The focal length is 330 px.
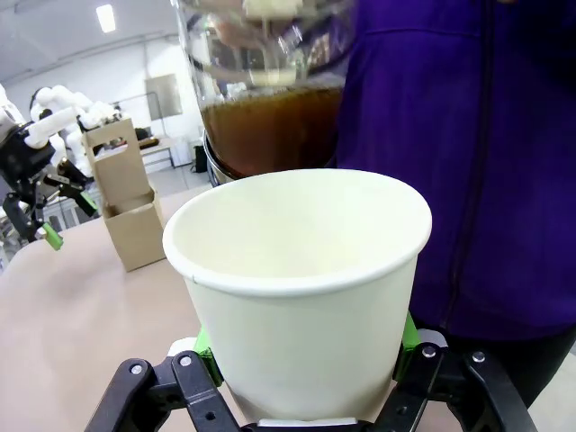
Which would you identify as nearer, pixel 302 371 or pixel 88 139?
pixel 302 371

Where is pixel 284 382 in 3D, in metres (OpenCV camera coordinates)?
(-0.001, 0.043, 0.082)

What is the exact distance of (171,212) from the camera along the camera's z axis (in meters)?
0.696

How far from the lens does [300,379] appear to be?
0.080 meters

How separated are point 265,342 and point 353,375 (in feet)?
0.093

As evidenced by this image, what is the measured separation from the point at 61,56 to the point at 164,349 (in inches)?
250.09

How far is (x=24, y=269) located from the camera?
21.32 inches

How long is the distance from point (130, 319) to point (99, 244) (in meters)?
0.319

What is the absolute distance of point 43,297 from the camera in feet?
1.409

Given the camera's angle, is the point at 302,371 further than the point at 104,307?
No

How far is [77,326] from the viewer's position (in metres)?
0.353

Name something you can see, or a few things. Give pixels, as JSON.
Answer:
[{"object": "open paper cup", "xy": [296, 298]}]

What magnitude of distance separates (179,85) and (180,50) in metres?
0.717

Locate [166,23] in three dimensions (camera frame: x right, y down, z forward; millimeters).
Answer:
(-2056, -3439, 4635)

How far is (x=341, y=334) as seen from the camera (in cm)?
7.3

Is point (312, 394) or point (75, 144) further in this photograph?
point (75, 144)

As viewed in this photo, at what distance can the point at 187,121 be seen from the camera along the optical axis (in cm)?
593.9

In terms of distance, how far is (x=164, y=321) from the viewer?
0.348 metres
